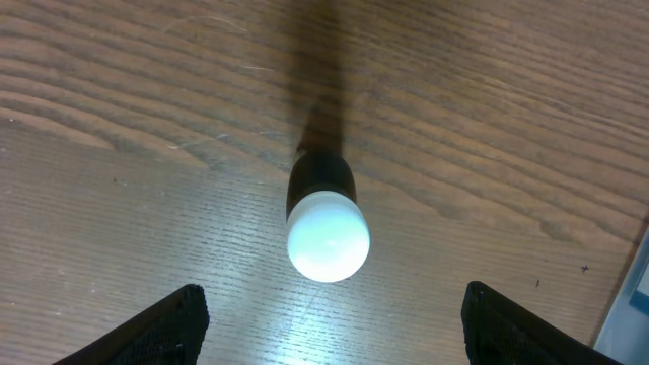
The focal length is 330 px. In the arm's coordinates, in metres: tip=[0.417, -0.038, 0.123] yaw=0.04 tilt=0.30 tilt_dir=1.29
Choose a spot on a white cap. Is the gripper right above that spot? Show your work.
White cap: at (328, 226)
Spot straight below the gripper: (317, 270)
Offset right in the picture ≈ 0.004 m
Offset up in the picture ≈ 0.016 m
Picture right, in the arm's axes = (cos(yaw), sin(yaw)) = (cos(0.04), sin(0.04)) = (0.999, 0.040)
Picture up, in the arm's axes = (-sin(yaw), cos(yaw)) = (-0.040, 0.999)
Move = offset right × picture right + offset up × picture up = 0.004 × (0.999, 0.040) + 0.016 × (-0.040, 0.999) = (0.003, 0.016) m
New position = tip + move = (0.417, -0.038) + (0.003, 0.016) = (0.420, -0.022) m
Distance to move = √(0.003² + 0.016²) = 0.016 m
Lined up (within 0.02 m)? 0.016 < 0.02, so yes
